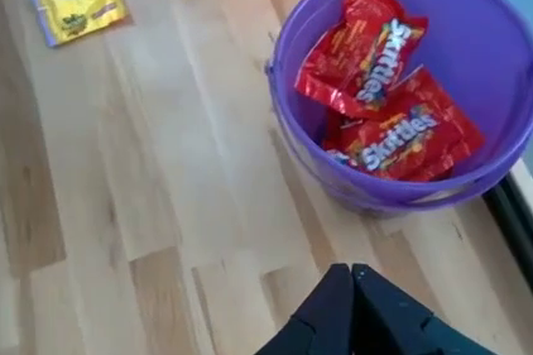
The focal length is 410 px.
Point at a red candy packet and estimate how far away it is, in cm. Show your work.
Position in the image: (354, 65)
Endpoints: (328, 31), (401, 73)
Apparent size = √((401 - 328)² + (73 - 31)²) = 84 px
Actual size ≈ 5.4 cm
Distance = focal length · actual size / apparent size = 410 · 5.4 / 84 = 26.4 cm
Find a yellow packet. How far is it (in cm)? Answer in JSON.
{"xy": [78, 8], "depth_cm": 37.0}
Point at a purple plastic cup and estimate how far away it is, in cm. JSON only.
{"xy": [478, 52], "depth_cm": 25.8}
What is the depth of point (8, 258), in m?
0.31
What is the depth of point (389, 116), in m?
0.28
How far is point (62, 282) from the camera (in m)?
0.31
